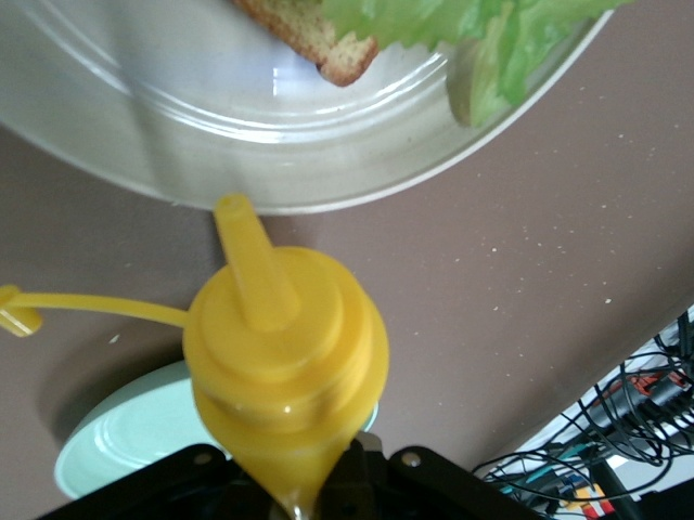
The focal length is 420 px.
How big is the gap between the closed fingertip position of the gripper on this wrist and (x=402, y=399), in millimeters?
227

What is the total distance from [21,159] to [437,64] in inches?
5.75

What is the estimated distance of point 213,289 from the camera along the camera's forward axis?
10.7 cm

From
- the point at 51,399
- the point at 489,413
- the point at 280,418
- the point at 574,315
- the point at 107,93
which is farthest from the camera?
the point at 489,413

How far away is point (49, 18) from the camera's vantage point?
10.9cm

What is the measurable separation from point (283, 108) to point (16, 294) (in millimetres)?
123

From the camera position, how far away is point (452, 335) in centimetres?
31.7

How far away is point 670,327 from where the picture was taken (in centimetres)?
45.8

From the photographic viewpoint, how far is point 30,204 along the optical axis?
150mm

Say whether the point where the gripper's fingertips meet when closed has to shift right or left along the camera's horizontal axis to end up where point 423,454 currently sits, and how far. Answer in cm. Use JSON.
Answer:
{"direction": "right", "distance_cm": 3.0}

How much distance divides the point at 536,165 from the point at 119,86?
187 millimetres

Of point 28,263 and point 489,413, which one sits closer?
point 28,263

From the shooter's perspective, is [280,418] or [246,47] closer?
[280,418]

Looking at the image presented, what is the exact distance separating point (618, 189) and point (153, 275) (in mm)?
263

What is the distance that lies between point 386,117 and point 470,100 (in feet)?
0.10

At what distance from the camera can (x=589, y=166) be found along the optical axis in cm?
22.7

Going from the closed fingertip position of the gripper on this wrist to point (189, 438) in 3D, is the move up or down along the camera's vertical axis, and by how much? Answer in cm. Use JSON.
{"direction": "down", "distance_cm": 6.4}

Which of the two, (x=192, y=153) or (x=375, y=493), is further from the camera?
(x=192, y=153)

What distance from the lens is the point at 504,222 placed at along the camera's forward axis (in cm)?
24.0

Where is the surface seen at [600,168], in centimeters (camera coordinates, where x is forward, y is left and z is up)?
(23.2, -13.9, 5.2)

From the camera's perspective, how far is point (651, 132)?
0.732ft

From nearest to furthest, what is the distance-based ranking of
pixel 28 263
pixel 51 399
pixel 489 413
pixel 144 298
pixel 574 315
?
pixel 28 263 → pixel 144 298 → pixel 51 399 → pixel 574 315 → pixel 489 413

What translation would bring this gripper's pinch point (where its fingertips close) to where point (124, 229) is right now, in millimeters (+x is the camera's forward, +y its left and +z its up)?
(5, 80, 73)

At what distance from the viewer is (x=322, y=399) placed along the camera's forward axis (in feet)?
0.33

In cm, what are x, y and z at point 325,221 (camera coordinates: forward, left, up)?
(19.9, 1.1, 1.9)

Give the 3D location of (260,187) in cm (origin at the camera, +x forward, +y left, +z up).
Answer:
(15.1, 3.2, 2.6)

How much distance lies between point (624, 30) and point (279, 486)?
0.21 meters
